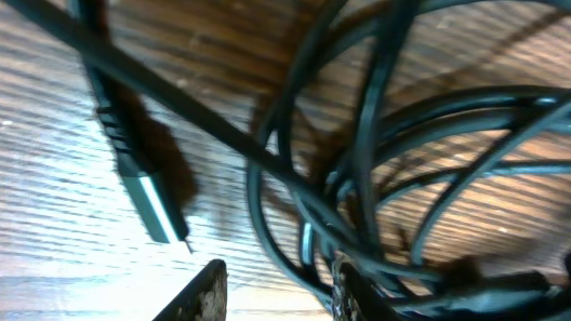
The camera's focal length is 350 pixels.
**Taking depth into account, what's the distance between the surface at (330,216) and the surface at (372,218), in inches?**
About 0.5 in.

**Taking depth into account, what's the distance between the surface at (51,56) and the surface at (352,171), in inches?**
About 2.8 in.

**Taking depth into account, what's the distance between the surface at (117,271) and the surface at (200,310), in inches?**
About 2.0 in.

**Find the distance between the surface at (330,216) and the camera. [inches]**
About 3.6 in.

